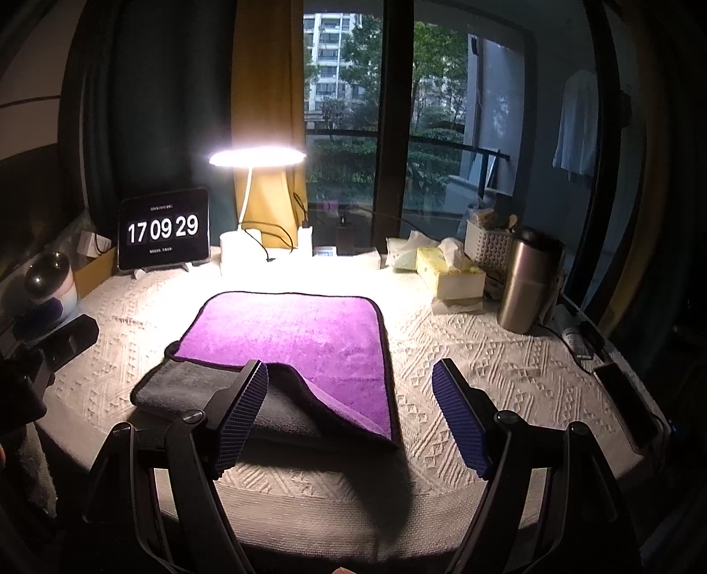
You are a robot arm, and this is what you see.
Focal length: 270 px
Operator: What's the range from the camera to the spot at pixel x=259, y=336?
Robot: 37.1 cm
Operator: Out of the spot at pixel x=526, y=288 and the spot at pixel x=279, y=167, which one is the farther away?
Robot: the spot at pixel x=279, y=167
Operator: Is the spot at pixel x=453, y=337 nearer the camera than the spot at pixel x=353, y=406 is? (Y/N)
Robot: N
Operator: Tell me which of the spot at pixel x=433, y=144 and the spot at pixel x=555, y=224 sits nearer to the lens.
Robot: the spot at pixel x=555, y=224
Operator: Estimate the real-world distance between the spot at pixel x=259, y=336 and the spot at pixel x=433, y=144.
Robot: 223.4 cm
